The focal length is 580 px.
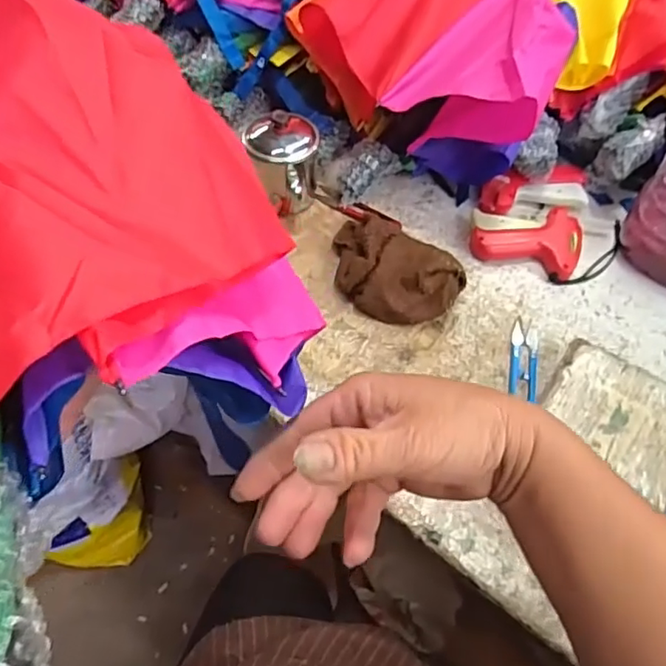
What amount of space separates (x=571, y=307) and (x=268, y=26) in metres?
0.494

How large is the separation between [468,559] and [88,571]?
3.251 feet

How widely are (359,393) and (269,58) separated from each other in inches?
22.59

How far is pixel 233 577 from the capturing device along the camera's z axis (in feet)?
2.156

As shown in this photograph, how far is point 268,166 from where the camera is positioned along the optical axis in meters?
0.636

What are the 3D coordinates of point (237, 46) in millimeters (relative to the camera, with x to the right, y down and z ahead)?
(-121, -361, 731)

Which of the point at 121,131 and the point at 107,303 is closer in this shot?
the point at 107,303

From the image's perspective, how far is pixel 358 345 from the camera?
575 millimetres

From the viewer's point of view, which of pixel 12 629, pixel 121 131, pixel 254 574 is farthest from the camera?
pixel 254 574

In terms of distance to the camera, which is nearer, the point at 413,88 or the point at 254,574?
the point at 413,88

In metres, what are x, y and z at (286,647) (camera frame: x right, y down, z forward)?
(-0.038, 0.258, 0.475)

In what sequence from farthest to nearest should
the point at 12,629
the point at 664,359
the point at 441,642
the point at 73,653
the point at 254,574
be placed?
1. the point at 73,653
2. the point at 441,642
3. the point at 254,574
4. the point at 664,359
5. the point at 12,629

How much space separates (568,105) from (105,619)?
1.204 metres

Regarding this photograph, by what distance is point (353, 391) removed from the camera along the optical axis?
0.285 metres

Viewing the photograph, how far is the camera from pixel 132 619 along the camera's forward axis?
1.153 m

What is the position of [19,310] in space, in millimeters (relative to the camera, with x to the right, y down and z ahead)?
(-104, -7, 192)

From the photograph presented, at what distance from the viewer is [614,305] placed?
0.630m

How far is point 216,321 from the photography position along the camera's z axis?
0.239 meters

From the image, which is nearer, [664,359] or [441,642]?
[664,359]

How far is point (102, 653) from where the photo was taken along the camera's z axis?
1.123 m

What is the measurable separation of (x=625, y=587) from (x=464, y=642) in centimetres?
87.2

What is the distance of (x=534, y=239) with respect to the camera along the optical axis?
2.121ft

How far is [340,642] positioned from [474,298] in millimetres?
360
